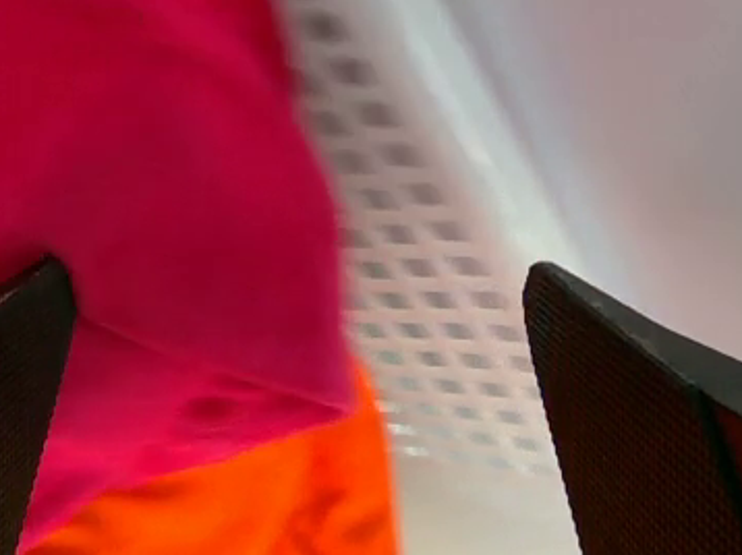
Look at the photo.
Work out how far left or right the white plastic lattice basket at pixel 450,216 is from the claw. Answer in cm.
3.3 centimeters to the right.
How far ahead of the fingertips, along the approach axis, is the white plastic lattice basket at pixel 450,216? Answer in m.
0.023 meters.
